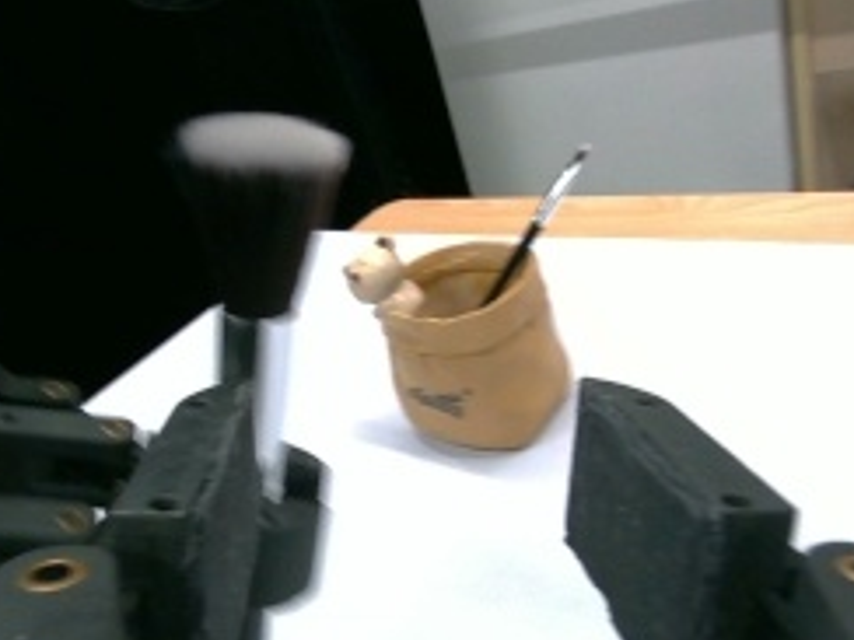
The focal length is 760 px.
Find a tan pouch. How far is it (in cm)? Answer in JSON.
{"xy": [481, 365], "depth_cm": 32.7}
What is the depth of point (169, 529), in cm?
7.2
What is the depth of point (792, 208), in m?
0.467
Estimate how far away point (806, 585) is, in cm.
6.6
